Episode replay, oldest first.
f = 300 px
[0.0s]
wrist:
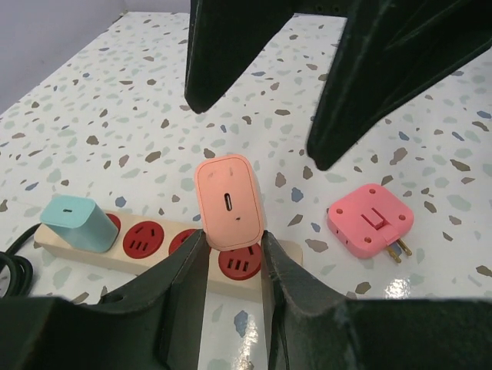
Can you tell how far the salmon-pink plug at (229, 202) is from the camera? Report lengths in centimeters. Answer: 13.7 cm.
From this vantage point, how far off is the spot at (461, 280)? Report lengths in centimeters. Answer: 24.0 cm.
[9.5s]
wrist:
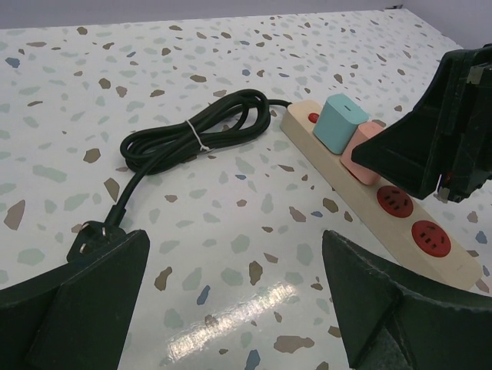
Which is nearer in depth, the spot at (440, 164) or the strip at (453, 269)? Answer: The spot at (440, 164).
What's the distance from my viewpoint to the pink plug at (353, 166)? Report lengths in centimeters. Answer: 28.7 cm.
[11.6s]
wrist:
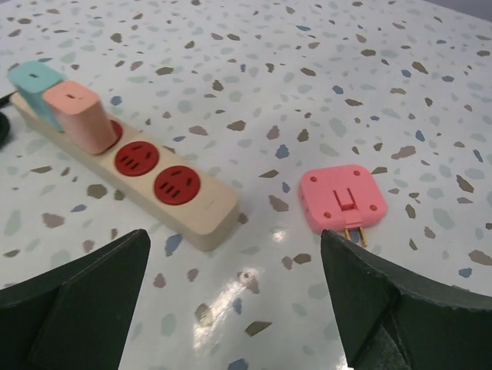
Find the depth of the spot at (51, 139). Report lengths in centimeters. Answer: 28.7 cm.
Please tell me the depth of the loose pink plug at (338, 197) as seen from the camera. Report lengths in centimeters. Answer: 24.9 cm.
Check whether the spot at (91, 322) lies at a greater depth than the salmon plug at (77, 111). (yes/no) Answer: No.
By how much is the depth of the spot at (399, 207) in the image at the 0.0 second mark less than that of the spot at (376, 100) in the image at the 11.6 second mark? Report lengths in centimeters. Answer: 7.5 cm.
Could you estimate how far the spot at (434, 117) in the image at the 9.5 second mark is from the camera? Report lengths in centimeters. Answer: 20.0 cm.
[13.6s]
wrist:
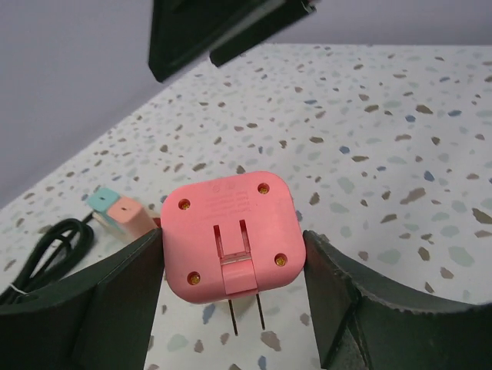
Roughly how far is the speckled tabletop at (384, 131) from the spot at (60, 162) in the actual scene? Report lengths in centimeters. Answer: 60.9 cm.
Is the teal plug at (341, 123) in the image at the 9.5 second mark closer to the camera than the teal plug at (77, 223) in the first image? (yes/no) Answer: No.
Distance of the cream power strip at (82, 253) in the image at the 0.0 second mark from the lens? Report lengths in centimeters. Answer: 26.6 cm.
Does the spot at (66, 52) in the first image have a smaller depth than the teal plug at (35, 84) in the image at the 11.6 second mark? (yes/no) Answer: No.
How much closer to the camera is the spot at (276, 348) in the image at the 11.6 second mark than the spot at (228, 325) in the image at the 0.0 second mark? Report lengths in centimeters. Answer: 4.0 cm.
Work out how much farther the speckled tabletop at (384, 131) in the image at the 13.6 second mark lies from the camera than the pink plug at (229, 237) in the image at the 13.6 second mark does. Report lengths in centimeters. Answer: 25.5 cm.
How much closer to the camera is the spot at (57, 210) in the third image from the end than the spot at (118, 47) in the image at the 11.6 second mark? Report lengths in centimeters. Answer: 13.9 cm.
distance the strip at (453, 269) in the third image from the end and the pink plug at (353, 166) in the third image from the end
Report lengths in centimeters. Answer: 12.3 cm.
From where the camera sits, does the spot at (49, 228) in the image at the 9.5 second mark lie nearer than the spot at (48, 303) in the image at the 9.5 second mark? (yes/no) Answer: No.
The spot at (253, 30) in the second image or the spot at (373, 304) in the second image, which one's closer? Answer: The spot at (373, 304) in the second image.
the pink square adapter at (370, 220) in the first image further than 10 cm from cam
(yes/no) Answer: Yes.
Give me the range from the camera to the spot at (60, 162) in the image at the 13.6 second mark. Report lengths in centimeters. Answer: 61.0 cm.
